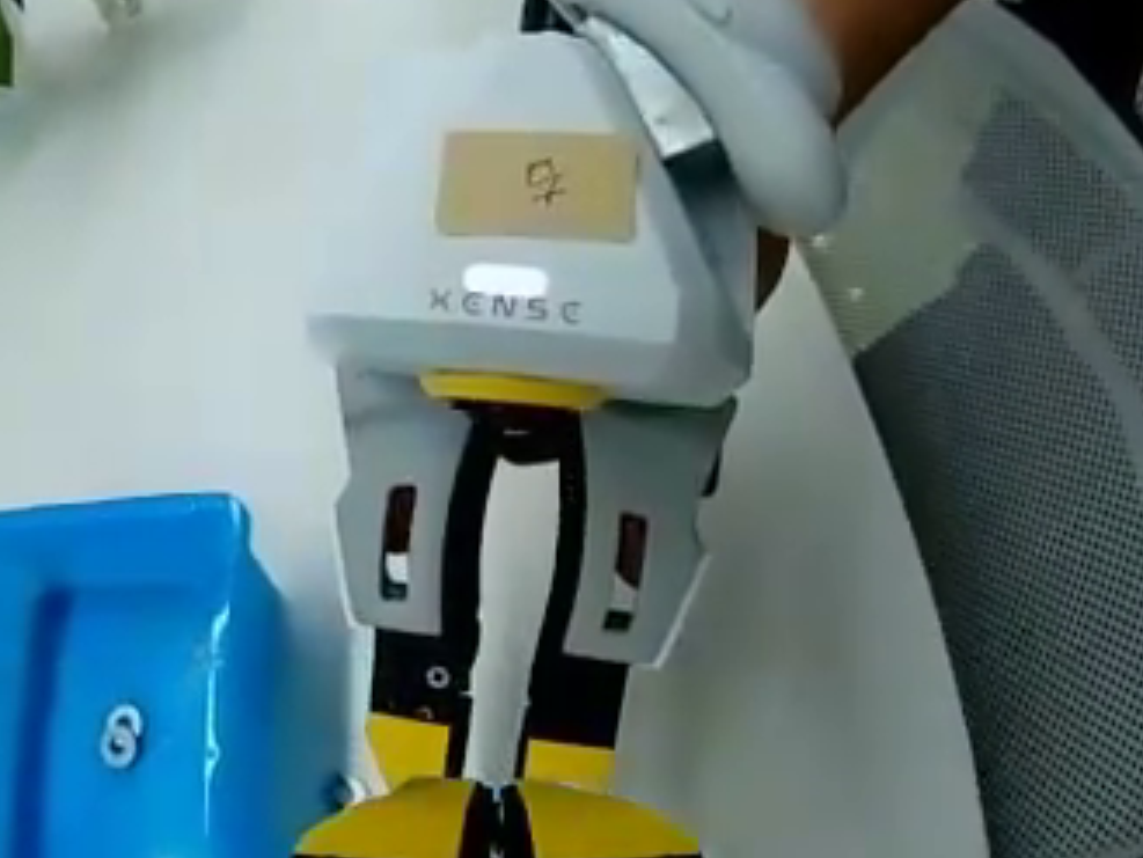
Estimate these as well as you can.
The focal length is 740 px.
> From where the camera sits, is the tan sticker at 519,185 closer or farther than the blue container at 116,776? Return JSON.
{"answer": "closer"}
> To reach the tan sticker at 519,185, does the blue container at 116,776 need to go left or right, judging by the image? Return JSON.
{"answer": "right"}
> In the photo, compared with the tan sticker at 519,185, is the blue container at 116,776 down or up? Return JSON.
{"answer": "down"}
